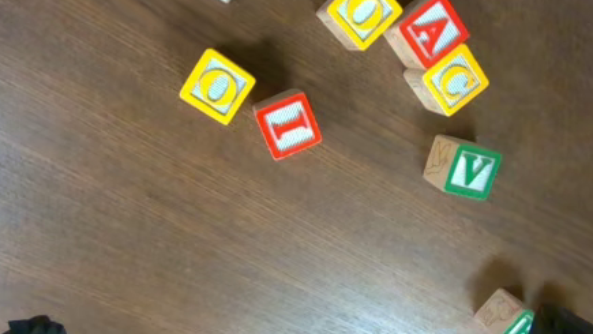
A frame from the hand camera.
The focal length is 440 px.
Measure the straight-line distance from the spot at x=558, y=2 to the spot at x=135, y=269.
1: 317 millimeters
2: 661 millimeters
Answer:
1
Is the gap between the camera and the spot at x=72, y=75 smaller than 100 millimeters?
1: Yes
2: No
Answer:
2
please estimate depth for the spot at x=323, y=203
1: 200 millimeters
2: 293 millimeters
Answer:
2
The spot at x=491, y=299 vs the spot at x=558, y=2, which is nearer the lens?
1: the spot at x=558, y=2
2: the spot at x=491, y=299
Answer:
1
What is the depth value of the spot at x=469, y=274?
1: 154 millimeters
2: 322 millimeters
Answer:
2
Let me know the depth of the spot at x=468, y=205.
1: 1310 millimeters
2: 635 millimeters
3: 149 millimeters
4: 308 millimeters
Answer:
4
